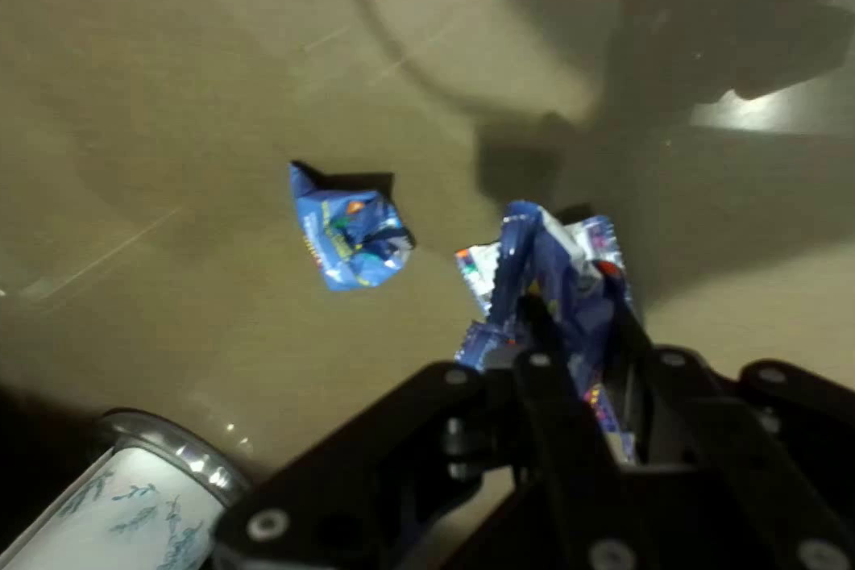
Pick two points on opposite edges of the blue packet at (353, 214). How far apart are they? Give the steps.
Actual size ≈ 4.3 cm
Edge pixels: (304, 239), (385, 199)
Size in the image = √((385 - 304)² + (239 - 199)²) = 90 px
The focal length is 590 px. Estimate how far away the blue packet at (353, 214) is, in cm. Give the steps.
Depth = focal length · actual size / size in the image = 590 · 4.3 / 90 = 28.2 cm
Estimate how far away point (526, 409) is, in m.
0.104
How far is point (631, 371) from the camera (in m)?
0.141
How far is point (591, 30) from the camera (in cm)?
20.2
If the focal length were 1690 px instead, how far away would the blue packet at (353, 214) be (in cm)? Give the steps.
Depth = focal length · actual size / size in the image = 1690 · 4.3 / 90 = 80.7 cm
